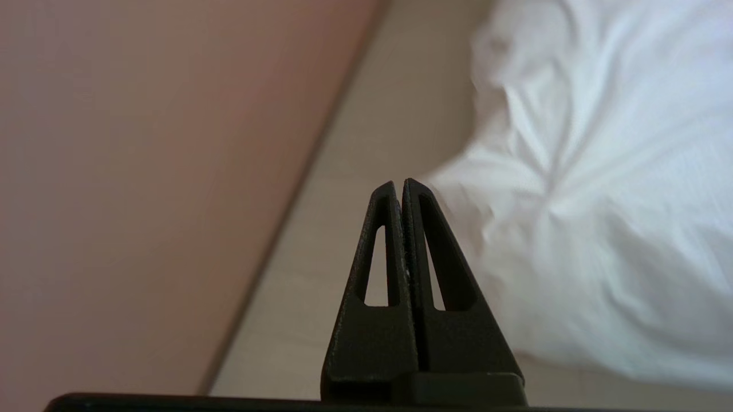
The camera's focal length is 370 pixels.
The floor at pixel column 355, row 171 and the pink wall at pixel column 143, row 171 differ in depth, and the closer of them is the pink wall.
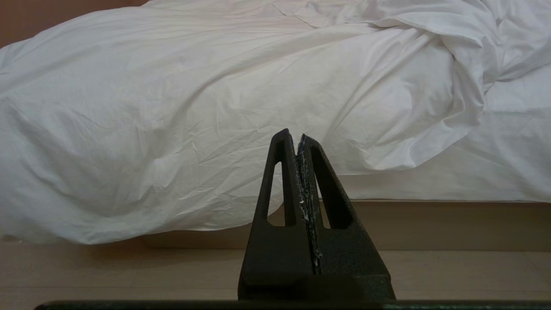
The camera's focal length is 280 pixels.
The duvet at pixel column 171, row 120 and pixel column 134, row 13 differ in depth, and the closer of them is the duvet at pixel column 171, row 120.
